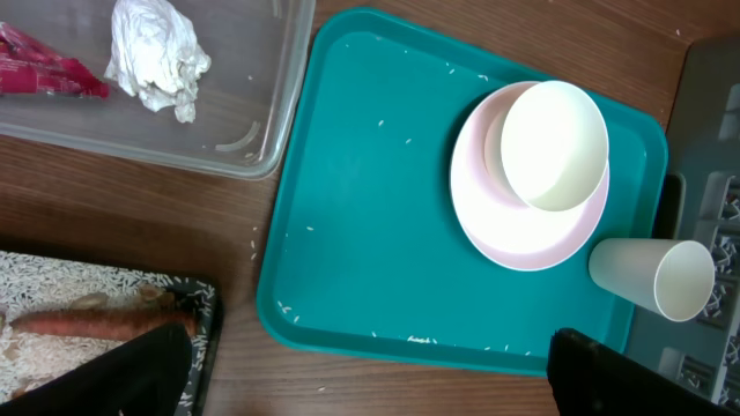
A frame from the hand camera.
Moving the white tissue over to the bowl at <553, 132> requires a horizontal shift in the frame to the right.
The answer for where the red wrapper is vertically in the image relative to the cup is up.
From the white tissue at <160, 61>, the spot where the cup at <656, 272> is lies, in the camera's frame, 40.2 cm to the right, 15.8 cm down and 7.9 cm forward.
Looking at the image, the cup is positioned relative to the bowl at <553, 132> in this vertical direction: down.
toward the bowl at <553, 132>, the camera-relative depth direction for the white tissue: farther
